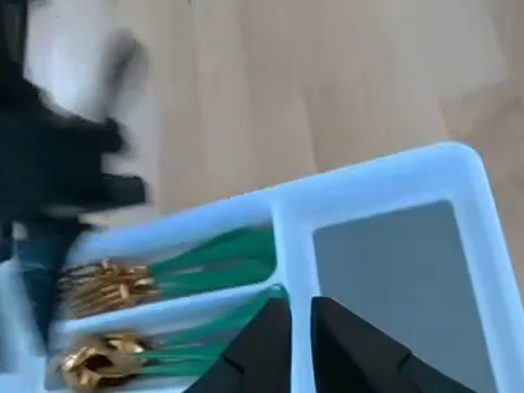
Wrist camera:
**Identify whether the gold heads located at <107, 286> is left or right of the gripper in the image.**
left

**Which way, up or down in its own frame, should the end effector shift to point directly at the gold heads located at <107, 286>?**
down

